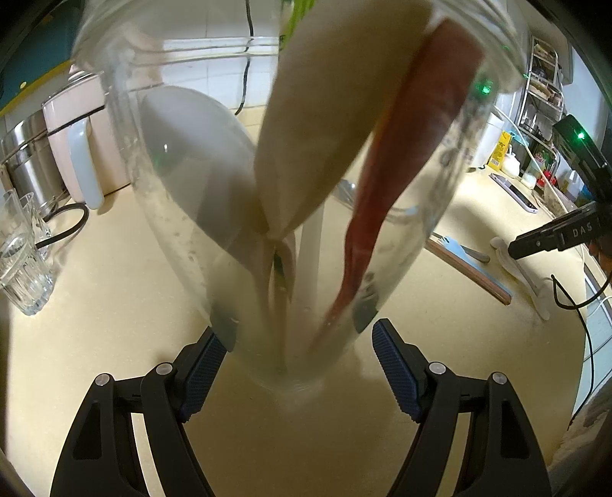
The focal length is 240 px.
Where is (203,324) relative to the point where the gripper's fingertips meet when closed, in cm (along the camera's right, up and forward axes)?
(-6.4, -0.9, 1.2)

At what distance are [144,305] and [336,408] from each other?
0.149 meters

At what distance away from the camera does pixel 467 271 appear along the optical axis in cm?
19.1

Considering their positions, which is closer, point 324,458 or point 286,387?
point 324,458

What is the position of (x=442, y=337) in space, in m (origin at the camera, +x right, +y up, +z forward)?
(0.104, -0.059, 0.144)

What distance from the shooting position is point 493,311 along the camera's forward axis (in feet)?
0.522

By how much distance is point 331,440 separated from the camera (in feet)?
0.322

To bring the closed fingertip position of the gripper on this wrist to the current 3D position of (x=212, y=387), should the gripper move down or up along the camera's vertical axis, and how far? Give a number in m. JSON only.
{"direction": "down", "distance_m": 0.040}

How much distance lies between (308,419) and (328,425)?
0.038 feet

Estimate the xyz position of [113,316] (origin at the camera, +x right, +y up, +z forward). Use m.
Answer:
(-0.143, -0.045, 0.134)

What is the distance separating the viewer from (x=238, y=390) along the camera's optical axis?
116 millimetres

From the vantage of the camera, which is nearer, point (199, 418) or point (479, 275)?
point (199, 418)

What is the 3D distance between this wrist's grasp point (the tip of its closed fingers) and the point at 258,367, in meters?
0.039

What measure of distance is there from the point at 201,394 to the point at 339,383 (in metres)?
0.083

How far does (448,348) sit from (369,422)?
0.080m

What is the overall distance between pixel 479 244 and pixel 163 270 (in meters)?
0.333

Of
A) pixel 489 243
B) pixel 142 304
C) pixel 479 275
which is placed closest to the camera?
pixel 142 304

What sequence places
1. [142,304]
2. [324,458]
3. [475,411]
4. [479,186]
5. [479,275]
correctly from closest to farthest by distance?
[475,411] < [324,458] < [142,304] < [479,275] < [479,186]

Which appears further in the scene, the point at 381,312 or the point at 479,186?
the point at 479,186

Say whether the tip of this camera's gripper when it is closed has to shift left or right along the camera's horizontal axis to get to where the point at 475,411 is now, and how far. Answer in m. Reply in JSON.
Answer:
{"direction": "right", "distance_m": 0.062}

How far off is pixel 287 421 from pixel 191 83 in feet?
1.655

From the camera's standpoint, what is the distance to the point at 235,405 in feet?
0.359

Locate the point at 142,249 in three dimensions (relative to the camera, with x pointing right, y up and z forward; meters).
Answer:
(-0.148, 0.007, 0.184)

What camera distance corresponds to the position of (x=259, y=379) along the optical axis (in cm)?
12.2

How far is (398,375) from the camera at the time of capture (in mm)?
76

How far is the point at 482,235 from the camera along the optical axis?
0.778 ft

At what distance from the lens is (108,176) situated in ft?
0.745
